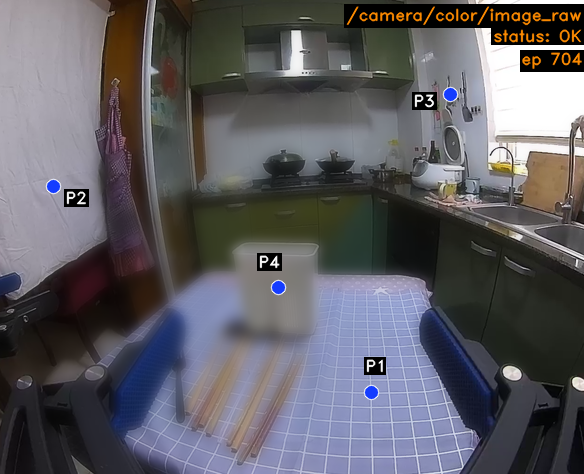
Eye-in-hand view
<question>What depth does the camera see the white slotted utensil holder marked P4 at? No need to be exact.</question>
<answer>488 millimetres.</answer>
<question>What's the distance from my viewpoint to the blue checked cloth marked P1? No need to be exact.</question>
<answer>353 millimetres.</answer>
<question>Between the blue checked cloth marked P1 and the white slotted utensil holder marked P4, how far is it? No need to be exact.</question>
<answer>233 millimetres.</answer>
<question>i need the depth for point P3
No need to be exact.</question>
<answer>1623 millimetres.</answer>
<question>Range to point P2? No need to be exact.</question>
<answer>889 millimetres.</answer>
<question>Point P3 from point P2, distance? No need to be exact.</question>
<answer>2367 millimetres.</answer>
